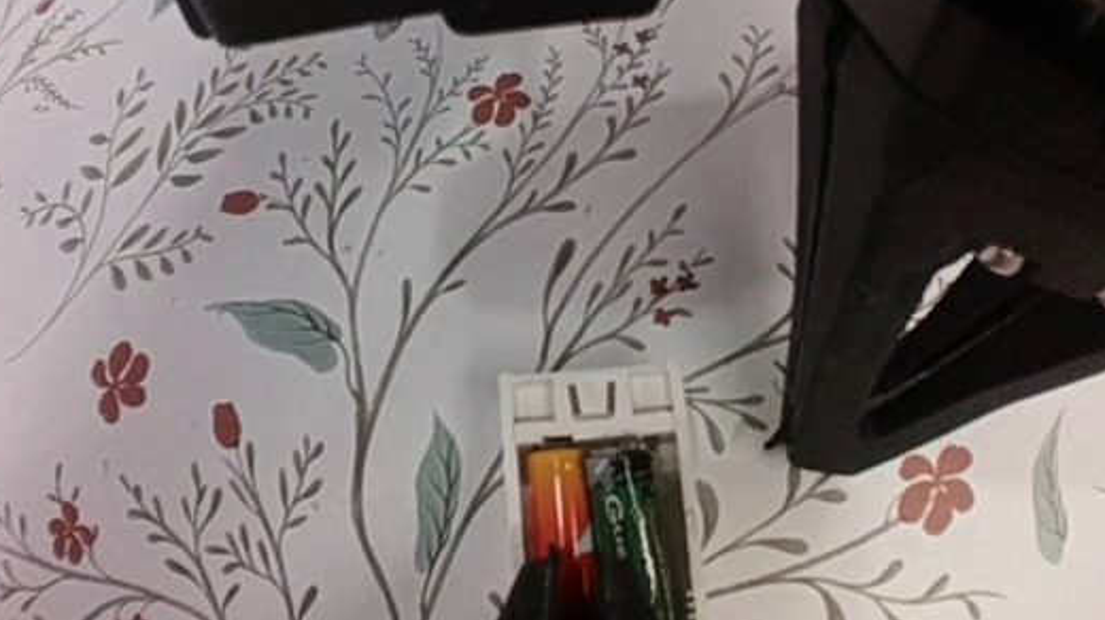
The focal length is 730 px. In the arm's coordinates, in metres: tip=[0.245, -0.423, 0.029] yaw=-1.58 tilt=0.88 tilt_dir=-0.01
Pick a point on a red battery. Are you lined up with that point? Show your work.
Red battery: pixel (562, 495)
Going straight down, the gripper lands at: (578, 584)
Gap right in the picture ≈ -0.002 m
Gap up in the picture ≈ 0.013 m
Picture right, in the arm's axes = (cos(yaw), sin(yaw)) = (cos(-1.58), sin(-1.58)) = (-0.009, -1.000)
Picture up, in the arm's axes = (-sin(yaw), cos(yaw)) = (1.000, -0.009)
Move = gap right · picture right + gap up · picture up = -0.002 · (-0.009, -1.000) + 0.013 · (1.000, -0.009) = (0.013, 0.002) m
New position = tip + move = (0.245, -0.423) + (0.013, 0.002) = (0.258, -0.421) m
Distance to move = √(0.013² + 0.002²) = 0.013 m
Lined up (within 0.02 m)? 0.013 < 0.02, so yes
